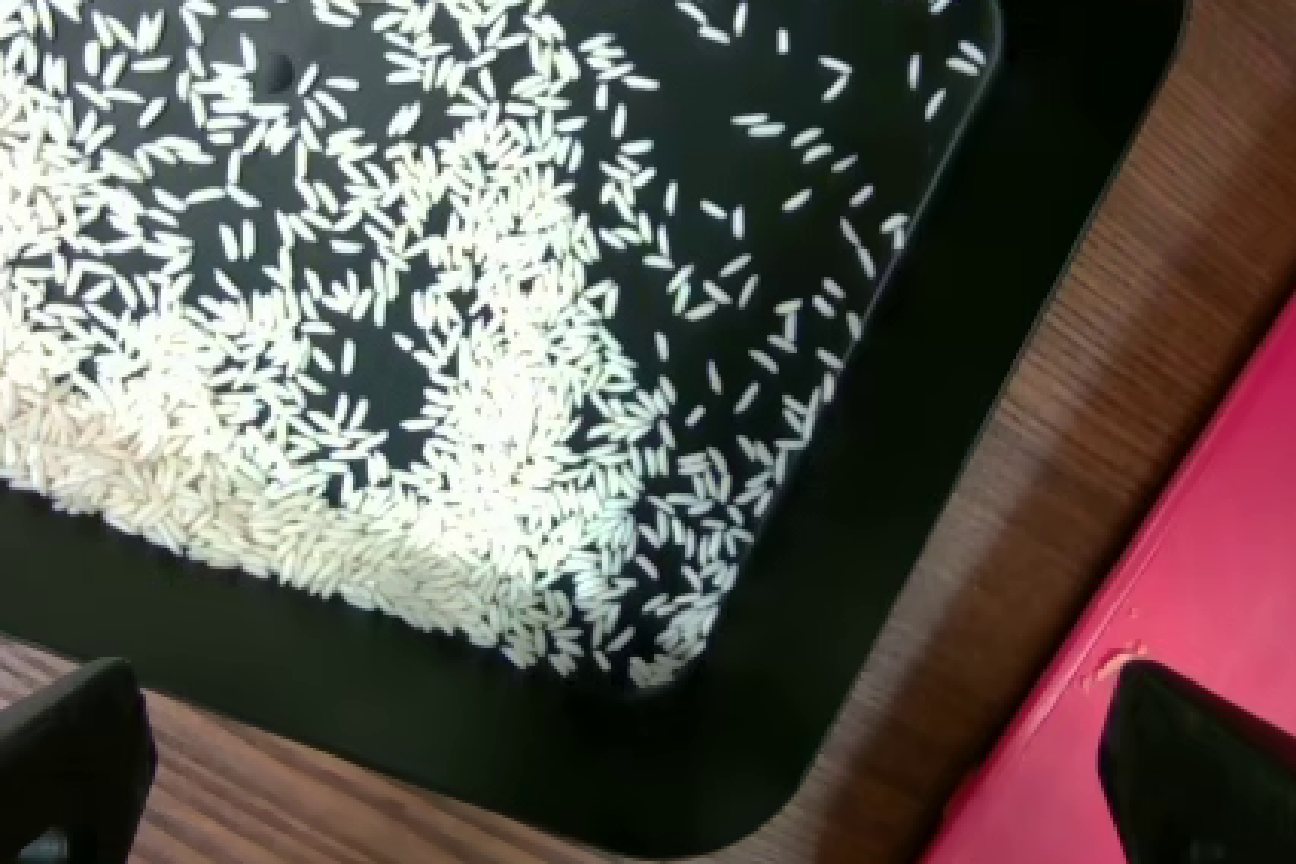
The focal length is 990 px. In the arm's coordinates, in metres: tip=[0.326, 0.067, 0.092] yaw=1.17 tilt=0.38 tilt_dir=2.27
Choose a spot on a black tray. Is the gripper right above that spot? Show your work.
Black tray: at (655, 771)
Where the gripper would land: (538, 474)
Error right in the image ≈ 0.021 m
Error up in the image ≈ -0.054 m
Image right, in the arm's axes = (cos(yaw), sin(yaw)) = (cos(1.17), sin(1.17)) = (0.390, 0.921)
Image up, in the arm's axes = (-sin(yaw), cos(yaw)) = (-0.921, 0.390)
Move = error right · image right + error up · image up = 0.021 · (0.390, 0.921) + (-0.054) · (-0.921, 0.390) = (0.058, -0.002) m
Target = tip + move = (0.326, 0.067) + (0.058, -0.002) = (0.384, 0.065) m
Distance to move = √(0.058² + (-0.002)²) = 0.058 m
Lined up (within 0.02 m)? 0.058 ≥ 0.02, so no
